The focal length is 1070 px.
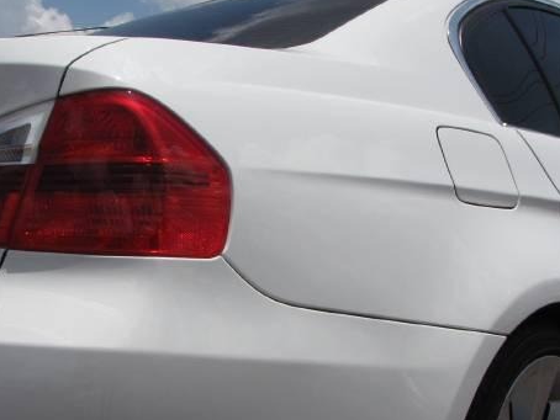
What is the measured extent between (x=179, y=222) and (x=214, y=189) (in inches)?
3.3

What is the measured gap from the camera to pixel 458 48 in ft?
8.16

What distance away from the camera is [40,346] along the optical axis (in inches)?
66.3

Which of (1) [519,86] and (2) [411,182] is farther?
(1) [519,86]

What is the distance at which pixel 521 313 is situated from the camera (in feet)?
6.98

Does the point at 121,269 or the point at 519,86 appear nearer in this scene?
the point at 121,269

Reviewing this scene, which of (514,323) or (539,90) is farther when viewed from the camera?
(539,90)

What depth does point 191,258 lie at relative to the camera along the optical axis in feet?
5.68

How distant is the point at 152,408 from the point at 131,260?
0.80 ft

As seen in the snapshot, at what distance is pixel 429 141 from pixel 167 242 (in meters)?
0.65

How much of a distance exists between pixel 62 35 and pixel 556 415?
4.45ft

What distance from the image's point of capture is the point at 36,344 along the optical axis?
5.53 feet

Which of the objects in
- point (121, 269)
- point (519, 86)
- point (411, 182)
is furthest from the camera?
point (519, 86)

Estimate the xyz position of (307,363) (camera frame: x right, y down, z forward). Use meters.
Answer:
(0.05, 0.26, 1.77)

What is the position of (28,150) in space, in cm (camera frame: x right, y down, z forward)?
(-43, -10, 183)

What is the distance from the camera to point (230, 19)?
2.67 meters

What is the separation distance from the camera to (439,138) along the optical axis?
2.17 meters

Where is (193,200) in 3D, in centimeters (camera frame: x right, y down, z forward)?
(-14, -2, 176)

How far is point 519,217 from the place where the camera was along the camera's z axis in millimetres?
2249

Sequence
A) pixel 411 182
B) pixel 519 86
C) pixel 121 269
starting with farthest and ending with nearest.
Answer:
pixel 519 86 > pixel 411 182 > pixel 121 269

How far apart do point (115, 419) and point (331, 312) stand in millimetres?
415

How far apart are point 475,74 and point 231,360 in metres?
1.08

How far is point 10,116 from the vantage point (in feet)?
6.12
